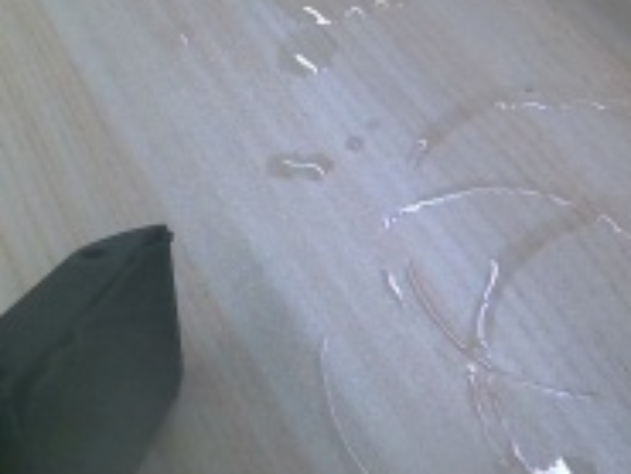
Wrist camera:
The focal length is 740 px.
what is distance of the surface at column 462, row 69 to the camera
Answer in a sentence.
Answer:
From where the picture was taken, the surface at column 462, row 69 is about 13cm away.
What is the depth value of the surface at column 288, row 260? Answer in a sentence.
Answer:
Along the camera's viewing axis, the surface at column 288, row 260 is 11cm out.
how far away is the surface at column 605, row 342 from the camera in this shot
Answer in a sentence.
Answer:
Along the camera's viewing axis, the surface at column 605, row 342 is 10cm out.
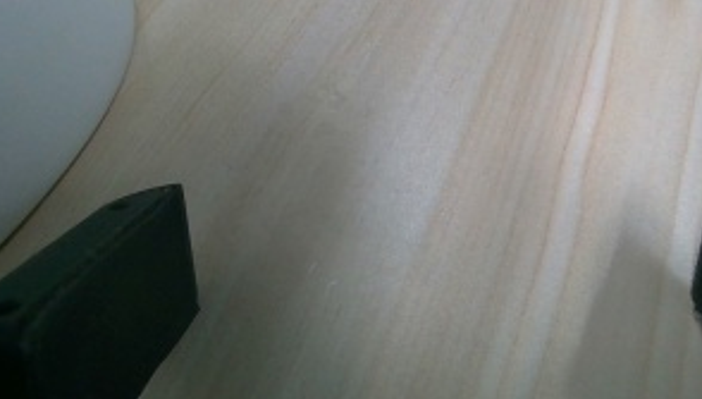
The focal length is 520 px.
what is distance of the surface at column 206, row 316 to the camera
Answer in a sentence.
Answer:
From where the picture was taken, the surface at column 206, row 316 is about 10cm away.
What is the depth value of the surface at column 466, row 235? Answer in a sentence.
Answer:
Along the camera's viewing axis, the surface at column 466, row 235 is 10cm out.
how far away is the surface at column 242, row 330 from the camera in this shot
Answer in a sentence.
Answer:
Along the camera's viewing axis, the surface at column 242, row 330 is 10cm out.
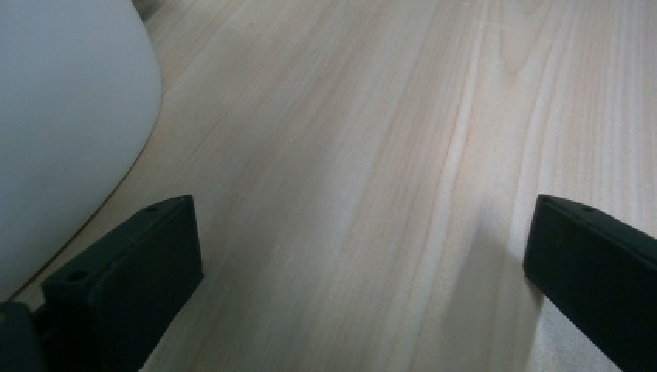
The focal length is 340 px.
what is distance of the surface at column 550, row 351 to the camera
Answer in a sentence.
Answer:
From where the picture was taken, the surface at column 550, row 351 is about 9cm away.
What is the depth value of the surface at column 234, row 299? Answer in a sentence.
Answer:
Along the camera's viewing axis, the surface at column 234, row 299 is 9cm out.
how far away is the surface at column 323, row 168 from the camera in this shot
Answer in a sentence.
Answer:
Along the camera's viewing axis, the surface at column 323, row 168 is 11cm out.
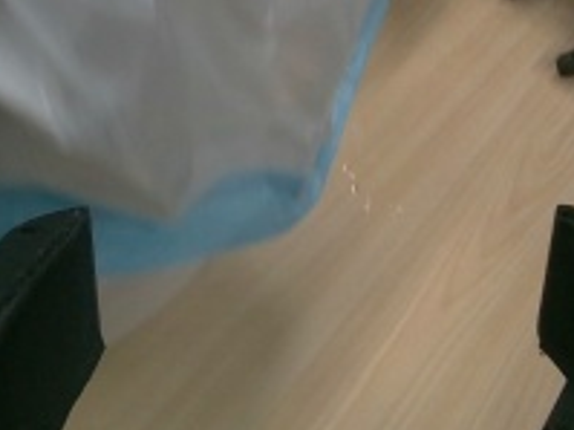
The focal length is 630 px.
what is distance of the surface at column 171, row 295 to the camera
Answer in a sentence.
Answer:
From where the picture was taken, the surface at column 171, row 295 is about 30cm away.
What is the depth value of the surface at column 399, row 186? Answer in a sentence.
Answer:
Along the camera's viewing axis, the surface at column 399, row 186 is 37cm out.
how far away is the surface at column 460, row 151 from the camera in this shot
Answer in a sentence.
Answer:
Along the camera's viewing axis, the surface at column 460, row 151 is 39cm out.
